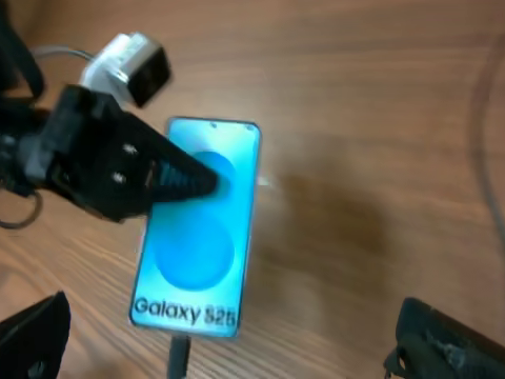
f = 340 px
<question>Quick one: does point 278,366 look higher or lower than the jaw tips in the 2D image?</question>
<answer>lower</answer>
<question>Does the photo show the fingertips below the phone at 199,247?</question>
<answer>yes</answer>
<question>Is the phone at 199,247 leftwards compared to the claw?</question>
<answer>yes</answer>
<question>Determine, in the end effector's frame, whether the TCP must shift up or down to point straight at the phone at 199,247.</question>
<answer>down</answer>
